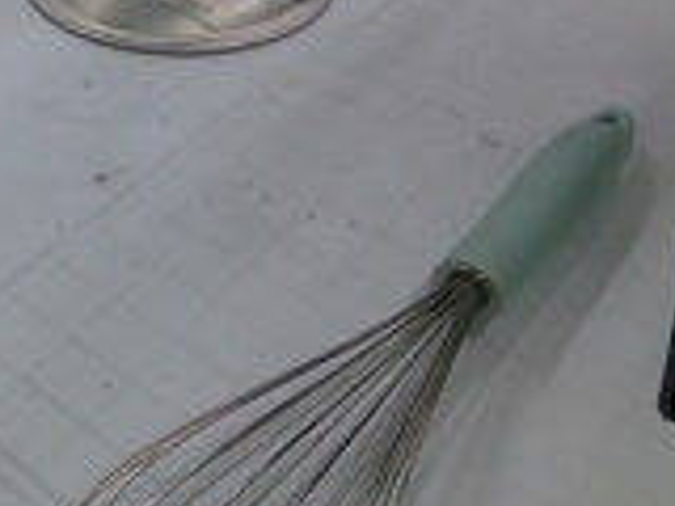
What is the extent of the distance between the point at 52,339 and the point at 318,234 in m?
0.097

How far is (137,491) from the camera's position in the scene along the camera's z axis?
0.238 m

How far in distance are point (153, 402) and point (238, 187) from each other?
0.315 ft

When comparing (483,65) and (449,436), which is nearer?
(449,436)

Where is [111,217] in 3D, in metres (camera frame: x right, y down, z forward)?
(-0.077, -0.012, 0.306)

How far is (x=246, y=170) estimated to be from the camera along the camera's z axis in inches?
13.08

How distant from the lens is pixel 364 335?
286mm

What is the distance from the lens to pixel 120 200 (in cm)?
31.2

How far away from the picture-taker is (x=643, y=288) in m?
0.319

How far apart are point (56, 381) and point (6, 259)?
0.053m

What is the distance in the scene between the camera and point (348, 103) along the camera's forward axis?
0.369 meters

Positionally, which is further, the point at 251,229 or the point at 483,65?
the point at 483,65

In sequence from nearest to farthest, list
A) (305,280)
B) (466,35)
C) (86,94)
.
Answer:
1. (305,280)
2. (86,94)
3. (466,35)

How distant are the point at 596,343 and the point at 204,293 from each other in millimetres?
118

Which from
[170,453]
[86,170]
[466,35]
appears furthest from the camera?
[466,35]

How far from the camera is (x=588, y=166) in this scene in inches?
12.78

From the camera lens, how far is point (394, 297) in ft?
0.986

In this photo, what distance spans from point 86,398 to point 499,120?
20.1 centimetres

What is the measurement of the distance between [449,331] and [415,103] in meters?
0.124

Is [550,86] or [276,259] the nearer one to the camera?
[276,259]

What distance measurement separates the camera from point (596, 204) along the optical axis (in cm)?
34.6

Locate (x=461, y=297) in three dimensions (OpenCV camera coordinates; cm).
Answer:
(3.4, 1.2, 28.2)

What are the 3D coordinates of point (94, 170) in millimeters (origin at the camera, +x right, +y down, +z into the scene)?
(-87, -29, 321)
